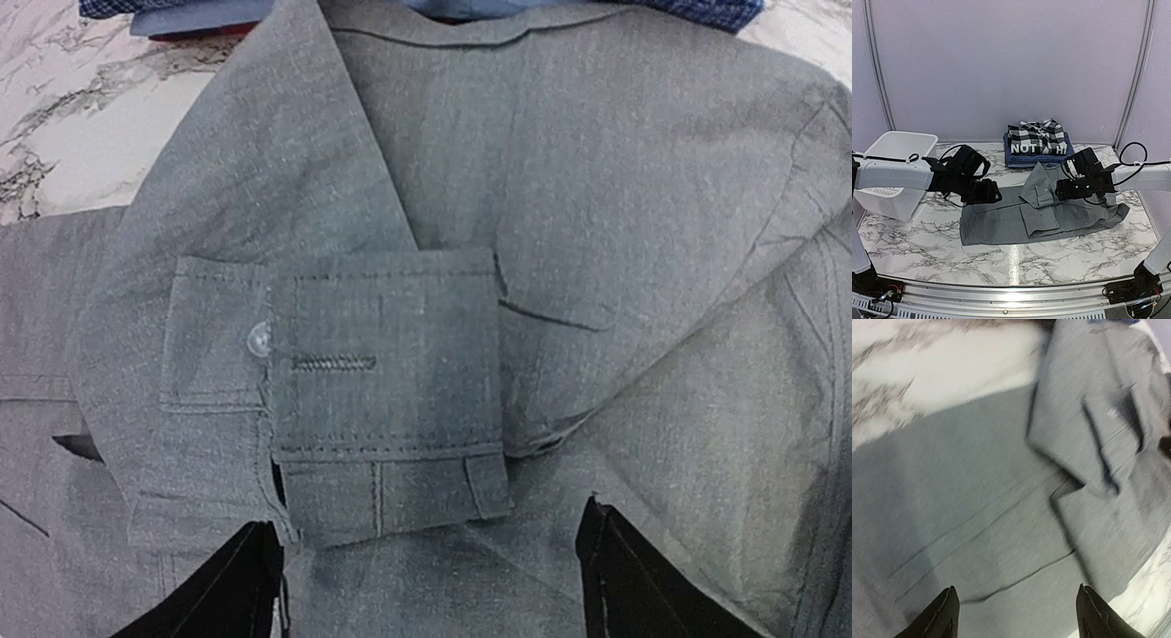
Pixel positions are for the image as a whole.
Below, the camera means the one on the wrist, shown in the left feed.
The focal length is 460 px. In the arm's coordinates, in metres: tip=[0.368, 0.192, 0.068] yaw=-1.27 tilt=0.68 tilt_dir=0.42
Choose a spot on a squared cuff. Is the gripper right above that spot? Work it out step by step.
Squared cuff: pixel (387, 386)
Where the gripper would land: (427, 524)
Offset right in the picture ~ -0.009 m
Offset up in the picture ~ 0.037 m
Picture right, in the arm's axes = (cos(yaw), sin(yaw)) = (cos(-1.27), sin(-1.27)) = (0.296, -0.955)
Picture up, in the arm's axes = (-sin(yaw), cos(yaw)) = (0.955, 0.296)
Move = offset right * picture right + offset up * picture up = -0.009 * (0.296, -0.955) + 0.037 * (0.955, 0.296) = (0.033, 0.020) m
New position = tip + move = (0.368, 0.192) + (0.033, 0.020) = (0.401, 0.212) m
Distance to move = sqrt(0.033**2 + 0.020**2) = 0.039 m
Lined up (within 0.02 m)? 0.039 >= 0.02, so no
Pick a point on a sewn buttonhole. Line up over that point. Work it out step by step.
Sewn buttonhole: pixel (335, 363)
Where the gripper would land: (427, 524)
Offset right in the picture ~ -0.022 m
Offset up in the picture ~ 0.044 m
Picture right, in the arm's axes = (cos(yaw), sin(yaw)) = (cos(-1.27), sin(-1.27)) = (0.296, -0.955)
Picture up, in the arm's axes = (-sin(yaw), cos(yaw)) = (0.955, 0.296)
Move = offset right * picture right + offset up * picture up = -0.022 * (0.296, -0.955) + 0.044 * (0.955, 0.296) = (0.036, 0.034) m
New position = tip + move = (0.368, 0.192) + (0.036, 0.034) = (0.404, 0.226) m
Distance to move = sqrt(0.036**2 + 0.034**2) = 0.050 m
Lined up to begin with (within 0.02 m)? 0.050 >= 0.02, so no
